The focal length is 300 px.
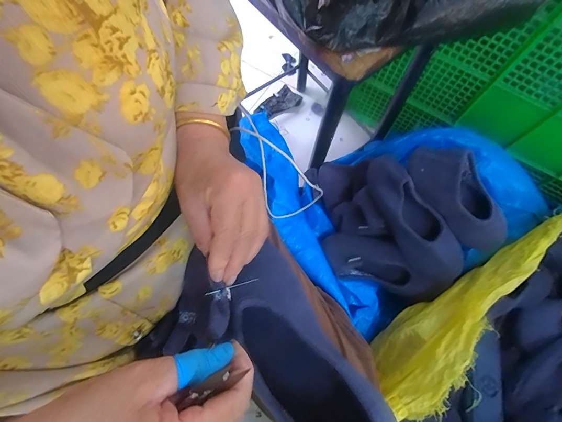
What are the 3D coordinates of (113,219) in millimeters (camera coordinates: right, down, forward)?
(-98, 5, 175)

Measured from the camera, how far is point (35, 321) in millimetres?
226

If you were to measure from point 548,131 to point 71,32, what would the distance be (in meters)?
0.900

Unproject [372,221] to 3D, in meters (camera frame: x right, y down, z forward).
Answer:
(0.169, 0.020, 0.557)

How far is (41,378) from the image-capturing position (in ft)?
0.800

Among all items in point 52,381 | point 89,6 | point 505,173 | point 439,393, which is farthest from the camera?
point 505,173

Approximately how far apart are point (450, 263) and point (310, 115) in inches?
24.31

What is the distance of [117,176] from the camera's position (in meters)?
0.169

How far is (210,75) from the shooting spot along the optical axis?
0.285 m

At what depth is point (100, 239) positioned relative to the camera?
0.180 metres

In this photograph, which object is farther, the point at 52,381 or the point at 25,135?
the point at 52,381

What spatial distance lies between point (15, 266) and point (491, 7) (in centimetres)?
51.0

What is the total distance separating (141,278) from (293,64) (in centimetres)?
97.0

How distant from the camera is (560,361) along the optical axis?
54.8 cm

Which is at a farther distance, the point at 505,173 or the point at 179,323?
the point at 505,173

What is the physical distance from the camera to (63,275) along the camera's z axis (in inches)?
7.57

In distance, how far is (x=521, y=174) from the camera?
25.93 inches

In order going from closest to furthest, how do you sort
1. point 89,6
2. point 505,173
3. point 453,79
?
point 89,6, point 505,173, point 453,79

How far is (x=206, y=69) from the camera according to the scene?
0.922 feet

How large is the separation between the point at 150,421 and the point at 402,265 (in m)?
0.490

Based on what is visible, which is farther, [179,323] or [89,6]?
[179,323]

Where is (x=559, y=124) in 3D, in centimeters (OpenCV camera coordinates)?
(61.4, -19.0, 66.4)

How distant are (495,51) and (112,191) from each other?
2.514 feet
